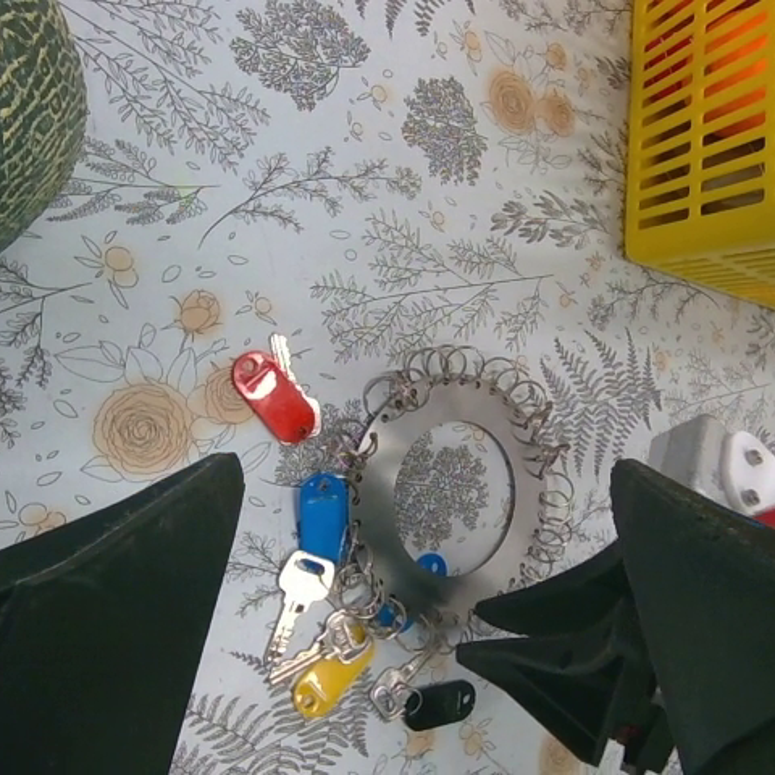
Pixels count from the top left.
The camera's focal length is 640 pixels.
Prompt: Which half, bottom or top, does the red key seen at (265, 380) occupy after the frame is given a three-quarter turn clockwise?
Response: bottom

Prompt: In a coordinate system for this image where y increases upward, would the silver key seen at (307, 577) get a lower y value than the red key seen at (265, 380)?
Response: yes

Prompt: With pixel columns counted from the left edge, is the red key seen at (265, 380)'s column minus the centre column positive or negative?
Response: negative

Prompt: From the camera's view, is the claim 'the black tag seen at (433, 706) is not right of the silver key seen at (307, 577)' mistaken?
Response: yes

